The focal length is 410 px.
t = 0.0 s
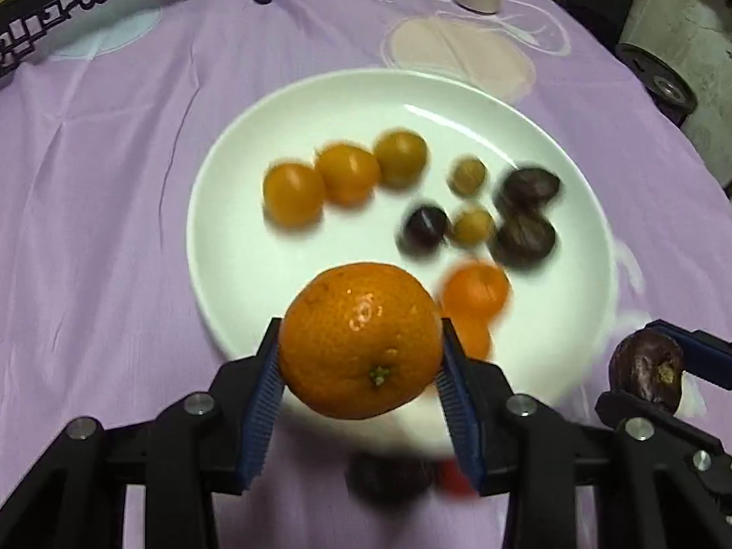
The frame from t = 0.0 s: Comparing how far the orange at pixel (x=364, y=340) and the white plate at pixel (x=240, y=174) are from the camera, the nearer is the orange.
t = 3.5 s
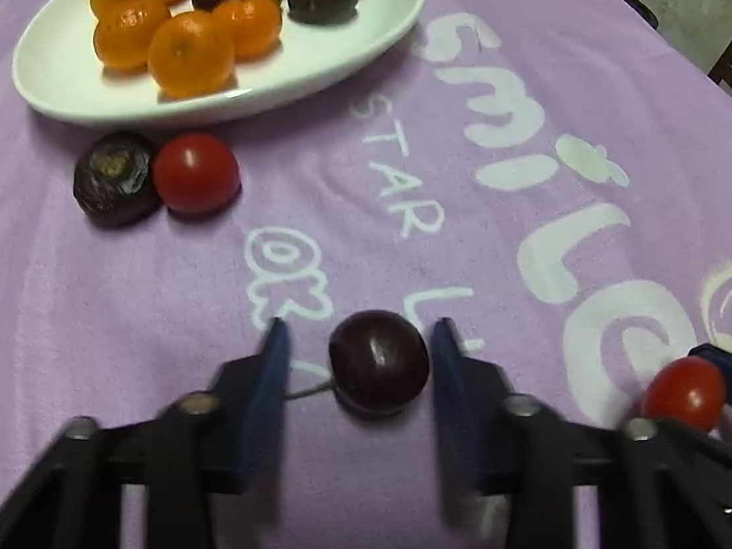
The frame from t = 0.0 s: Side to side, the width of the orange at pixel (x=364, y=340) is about 0.042 meters.
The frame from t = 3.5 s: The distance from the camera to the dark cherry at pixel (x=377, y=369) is 0.103 meters.
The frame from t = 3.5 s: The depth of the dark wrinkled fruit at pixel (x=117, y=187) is 0.135 meters.
